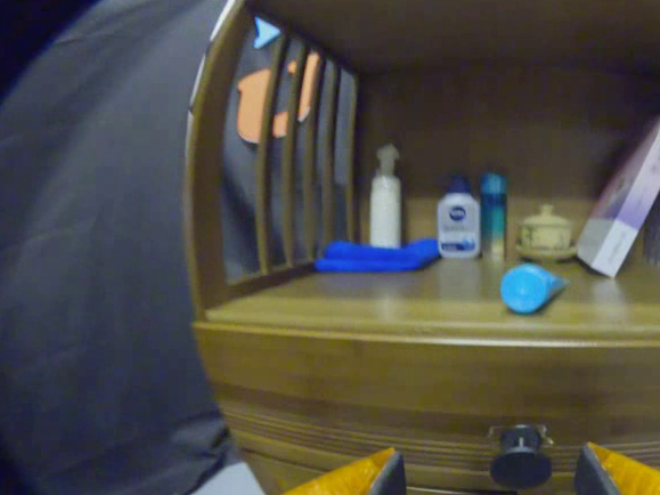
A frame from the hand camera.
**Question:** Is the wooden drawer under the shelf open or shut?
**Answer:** shut

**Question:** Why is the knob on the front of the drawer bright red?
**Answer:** The drawer's knob isn't red; it's black.

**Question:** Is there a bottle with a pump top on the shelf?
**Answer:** Yes, a white bottle with a pump top stands toward the back of the shelf.

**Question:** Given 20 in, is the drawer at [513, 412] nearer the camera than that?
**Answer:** yep

